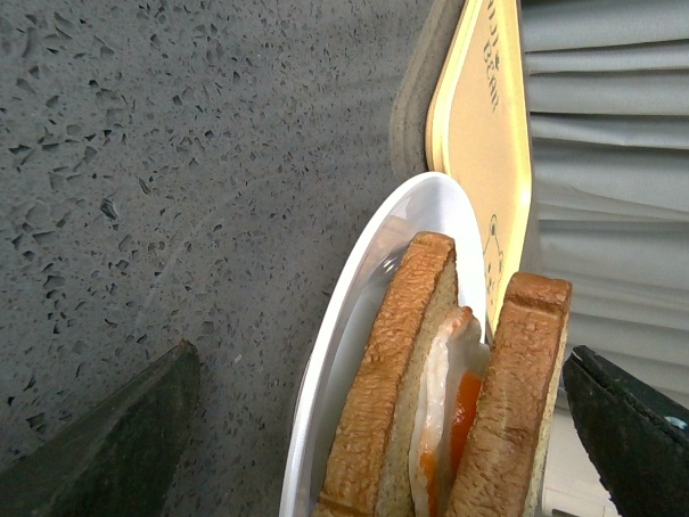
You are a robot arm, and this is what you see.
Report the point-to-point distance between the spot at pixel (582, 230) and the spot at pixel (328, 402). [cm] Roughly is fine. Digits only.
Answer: 75
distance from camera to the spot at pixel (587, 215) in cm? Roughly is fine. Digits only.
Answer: 69
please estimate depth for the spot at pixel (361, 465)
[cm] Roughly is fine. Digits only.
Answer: 13
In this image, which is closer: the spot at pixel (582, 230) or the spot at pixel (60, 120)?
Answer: spot at pixel (60, 120)
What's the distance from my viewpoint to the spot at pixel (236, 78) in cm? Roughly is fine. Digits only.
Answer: 12
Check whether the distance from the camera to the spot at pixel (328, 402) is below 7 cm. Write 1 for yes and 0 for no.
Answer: 0
